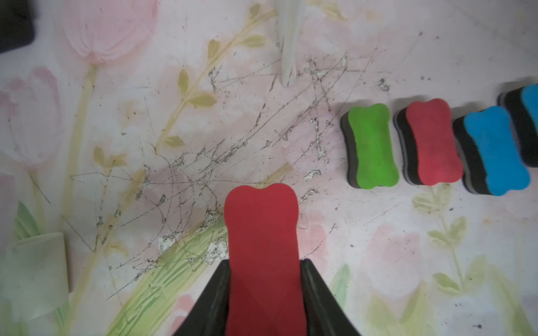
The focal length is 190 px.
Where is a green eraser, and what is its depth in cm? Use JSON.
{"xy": [372, 170], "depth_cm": 16.5}
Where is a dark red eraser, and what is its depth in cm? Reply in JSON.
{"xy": [260, 211], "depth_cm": 9.1}
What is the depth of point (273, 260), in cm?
8.5
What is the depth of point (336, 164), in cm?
18.8
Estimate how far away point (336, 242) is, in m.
0.184
